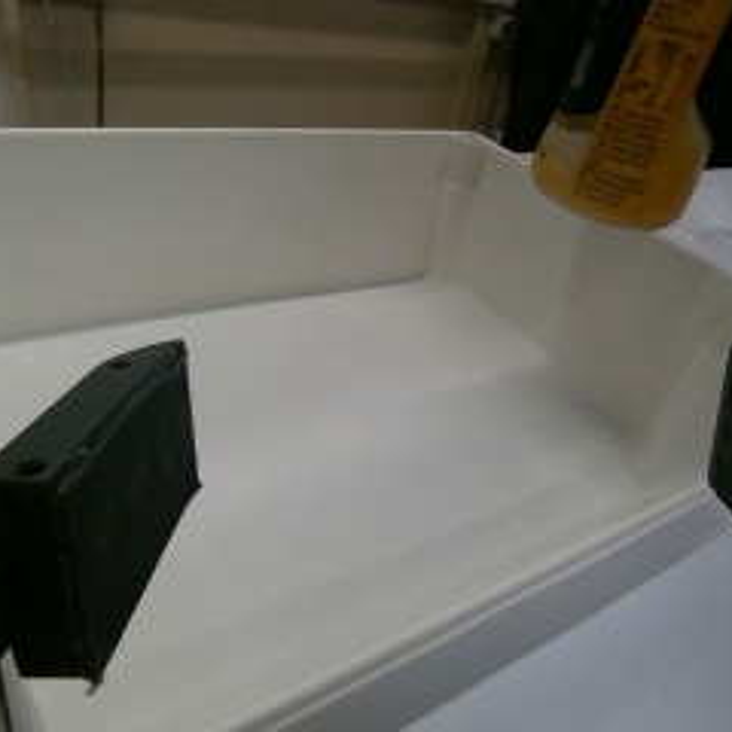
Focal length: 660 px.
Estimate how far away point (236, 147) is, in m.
0.28
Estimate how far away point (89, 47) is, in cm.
132.7
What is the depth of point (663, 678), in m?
0.20
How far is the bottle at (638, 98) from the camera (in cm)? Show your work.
Physical size ≈ 4.5 cm
Edges: (571, 76), (701, 120)
Size in pixels = √((701 - 571)² + (120 - 76)²) = 137 px
Distance from the camera = focal length × physical size / size in pixels = 660 × 4.5 / 137 = 21.7 cm
